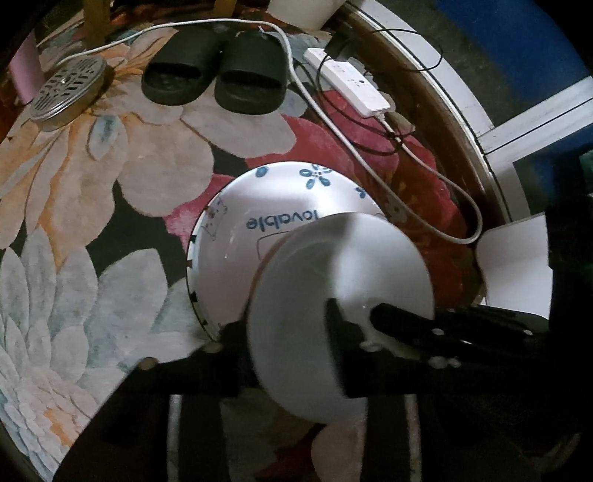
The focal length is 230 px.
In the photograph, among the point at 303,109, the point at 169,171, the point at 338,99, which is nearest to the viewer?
the point at 169,171

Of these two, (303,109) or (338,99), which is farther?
(338,99)

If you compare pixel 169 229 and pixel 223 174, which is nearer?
pixel 169 229

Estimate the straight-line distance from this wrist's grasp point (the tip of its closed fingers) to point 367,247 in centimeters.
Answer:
5.8

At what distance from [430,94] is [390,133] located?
18.7 centimetres

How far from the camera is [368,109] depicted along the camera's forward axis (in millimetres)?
313

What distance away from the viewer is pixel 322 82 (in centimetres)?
32.4

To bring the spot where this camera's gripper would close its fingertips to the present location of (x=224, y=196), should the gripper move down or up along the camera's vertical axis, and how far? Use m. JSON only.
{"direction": "up", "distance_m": 0.073}

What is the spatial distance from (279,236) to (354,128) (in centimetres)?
24.2

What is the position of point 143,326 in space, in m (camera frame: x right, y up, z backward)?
(-0.136, -0.070, -0.162)

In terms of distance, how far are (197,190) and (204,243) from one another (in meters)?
0.081

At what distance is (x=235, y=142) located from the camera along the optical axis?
235mm

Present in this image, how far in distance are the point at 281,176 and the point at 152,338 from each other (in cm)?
18.6

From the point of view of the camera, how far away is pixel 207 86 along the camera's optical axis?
0.233 m

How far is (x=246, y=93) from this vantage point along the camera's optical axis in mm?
232

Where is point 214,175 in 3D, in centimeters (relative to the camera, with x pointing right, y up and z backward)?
(-8.4, 7.5, -21.8)

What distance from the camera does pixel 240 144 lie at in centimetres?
23.7

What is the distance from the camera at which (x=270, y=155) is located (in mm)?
249

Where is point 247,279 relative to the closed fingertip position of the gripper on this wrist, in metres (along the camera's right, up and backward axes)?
(-0.038, 0.009, -0.050)

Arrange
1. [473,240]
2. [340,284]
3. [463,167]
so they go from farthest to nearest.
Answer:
1. [463,167]
2. [473,240]
3. [340,284]

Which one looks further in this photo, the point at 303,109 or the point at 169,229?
the point at 303,109

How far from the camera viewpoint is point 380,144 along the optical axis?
336 mm

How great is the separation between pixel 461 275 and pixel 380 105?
350 mm

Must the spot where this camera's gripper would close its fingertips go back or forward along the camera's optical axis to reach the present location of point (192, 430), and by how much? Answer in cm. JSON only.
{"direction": "back", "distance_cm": 8.4}

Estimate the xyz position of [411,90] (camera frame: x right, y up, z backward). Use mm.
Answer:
(265, 360, -382)

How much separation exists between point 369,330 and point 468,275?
378 millimetres

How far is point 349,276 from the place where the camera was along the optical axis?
0.143 metres
